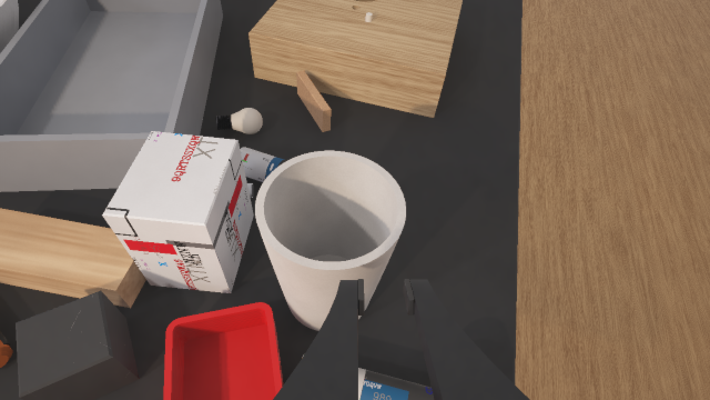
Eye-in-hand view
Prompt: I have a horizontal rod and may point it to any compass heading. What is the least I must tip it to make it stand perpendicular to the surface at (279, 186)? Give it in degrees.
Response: 5

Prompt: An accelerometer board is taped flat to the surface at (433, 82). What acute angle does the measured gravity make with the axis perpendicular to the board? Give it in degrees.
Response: 90

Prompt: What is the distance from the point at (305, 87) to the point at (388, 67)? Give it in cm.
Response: 7.3

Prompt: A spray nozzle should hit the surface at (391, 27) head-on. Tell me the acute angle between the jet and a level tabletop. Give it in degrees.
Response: 90

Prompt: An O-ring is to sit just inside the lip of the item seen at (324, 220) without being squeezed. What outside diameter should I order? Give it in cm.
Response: 6.2

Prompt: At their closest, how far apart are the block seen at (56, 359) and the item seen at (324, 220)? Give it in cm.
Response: 8.2

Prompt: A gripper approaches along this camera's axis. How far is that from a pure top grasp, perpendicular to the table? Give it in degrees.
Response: 39

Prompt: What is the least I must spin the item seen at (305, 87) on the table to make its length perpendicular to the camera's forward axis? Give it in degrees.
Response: 63

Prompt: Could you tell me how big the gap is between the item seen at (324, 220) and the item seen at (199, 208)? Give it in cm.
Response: 2.6

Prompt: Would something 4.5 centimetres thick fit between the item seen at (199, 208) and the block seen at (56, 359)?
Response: No

